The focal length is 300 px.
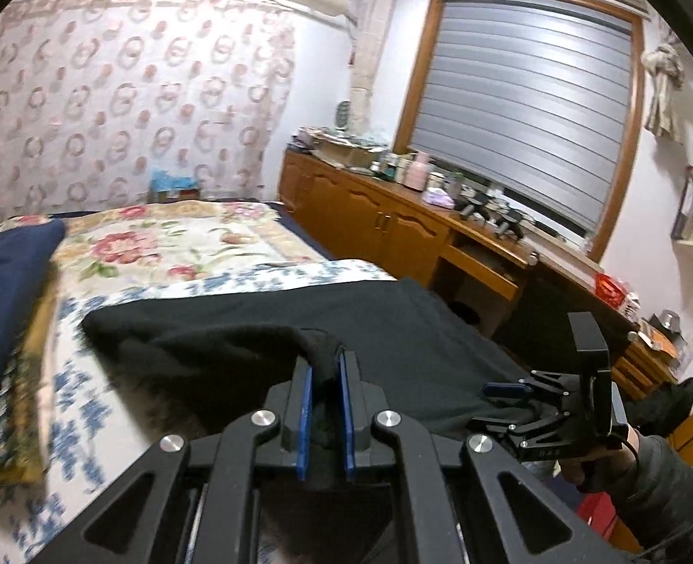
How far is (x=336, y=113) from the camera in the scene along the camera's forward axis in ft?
7.37

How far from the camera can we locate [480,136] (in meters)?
1.53

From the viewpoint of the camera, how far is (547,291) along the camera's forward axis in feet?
2.51

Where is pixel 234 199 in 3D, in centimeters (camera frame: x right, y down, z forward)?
(-81.1, -60.8, 202.3)

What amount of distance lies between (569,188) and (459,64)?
1.05 m

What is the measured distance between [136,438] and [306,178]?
2.05m

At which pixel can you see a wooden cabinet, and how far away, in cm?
[380,218], 159.7 cm

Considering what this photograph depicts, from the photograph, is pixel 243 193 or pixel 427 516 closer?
pixel 427 516

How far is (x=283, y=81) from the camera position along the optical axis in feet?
5.90

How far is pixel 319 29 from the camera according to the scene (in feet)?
5.60

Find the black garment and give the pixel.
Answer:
(244, 330)

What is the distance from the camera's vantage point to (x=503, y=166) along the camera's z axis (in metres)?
1.48

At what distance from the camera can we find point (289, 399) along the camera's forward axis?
0.09m

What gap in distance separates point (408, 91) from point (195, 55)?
57.26 inches

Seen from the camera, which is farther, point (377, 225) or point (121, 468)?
point (377, 225)

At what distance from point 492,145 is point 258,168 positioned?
1.63 meters

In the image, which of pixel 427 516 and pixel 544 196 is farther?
pixel 544 196

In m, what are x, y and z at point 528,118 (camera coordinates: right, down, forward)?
(1.047, -0.917, 1.280)

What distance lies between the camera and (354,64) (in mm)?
1822
